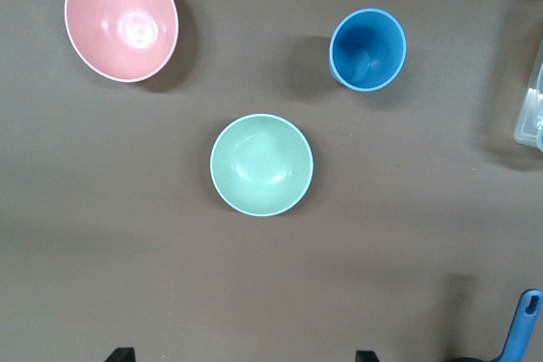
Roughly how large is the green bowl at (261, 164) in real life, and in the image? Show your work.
Physical size ≈ 13.9 cm
Edge pixels: (209, 165), (313, 165)
Size in the image = 313 - 209 = 104 px
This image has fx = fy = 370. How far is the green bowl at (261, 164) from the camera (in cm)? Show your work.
Distance from the camera = focal length · physical size / size in the image = 370 · 13.9 / 104 = 49.5 cm
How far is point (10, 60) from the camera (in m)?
0.51
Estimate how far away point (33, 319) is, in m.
0.62
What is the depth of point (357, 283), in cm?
59.6
